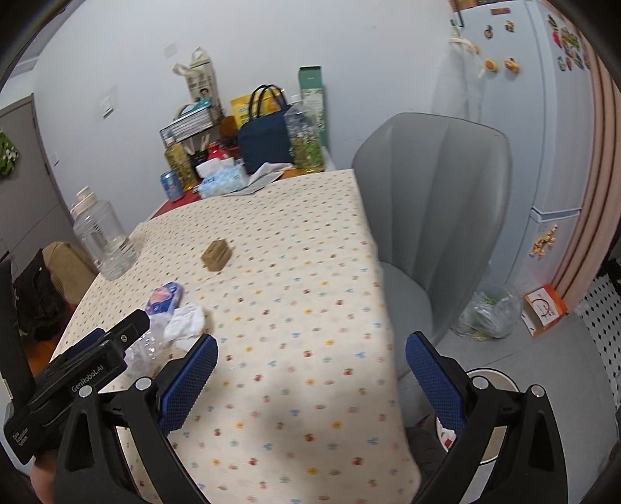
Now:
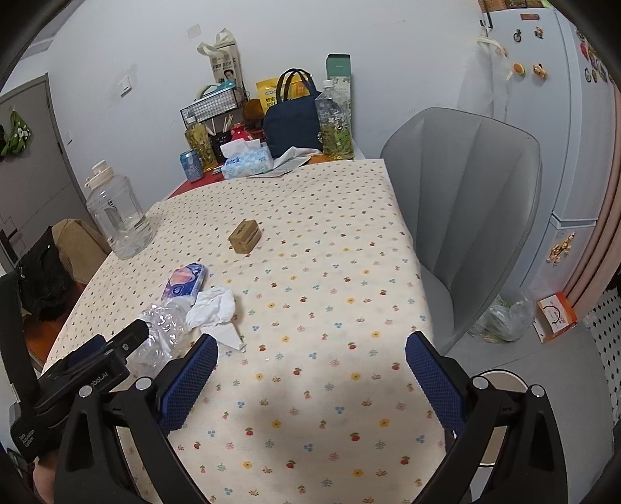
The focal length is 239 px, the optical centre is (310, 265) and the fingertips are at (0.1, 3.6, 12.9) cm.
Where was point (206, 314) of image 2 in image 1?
[180, 328]
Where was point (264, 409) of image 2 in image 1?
[231, 413]
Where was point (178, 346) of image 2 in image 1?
[158, 358]
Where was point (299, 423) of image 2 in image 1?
[265, 425]
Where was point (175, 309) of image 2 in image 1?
[154, 325]
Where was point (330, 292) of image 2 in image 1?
[290, 305]
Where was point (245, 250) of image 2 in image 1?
[217, 268]
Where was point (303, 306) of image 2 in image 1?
[265, 318]
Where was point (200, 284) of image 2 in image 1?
[176, 302]
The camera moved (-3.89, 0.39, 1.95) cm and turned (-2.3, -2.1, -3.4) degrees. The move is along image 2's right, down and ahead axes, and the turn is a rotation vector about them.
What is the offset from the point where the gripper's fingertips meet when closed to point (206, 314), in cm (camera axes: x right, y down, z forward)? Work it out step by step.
Match in image 1: (180, 328)
Lens distortion: too large to triangulate
Depth by eye: about 24.0 cm
Right of the camera: about -11.3 cm
Down from the camera: about 5.3 cm
Offset = (right, down, depth) - fingertips = (-11.3, 5.3, 24.0) - (0.1, 3.6, 12.9) = (-11.4, 1.7, 11.1) cm
Between the fingers? no
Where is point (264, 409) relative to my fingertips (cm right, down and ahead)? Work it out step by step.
Match in image 1: (231, 413)
Lens distortion: too large to triangulate
Depth by eye: about 18.2 cm
Right of the camera: about -4.0 cm
Down from the camera: about 12.8 cm
Offset = (right, down, depth) - fingertips = (-4.0, 12.8, 18.2) - (0.1, 3.6, 12.9) = (-4.1, 9.2, 5.3) cm
Between the fingers? no
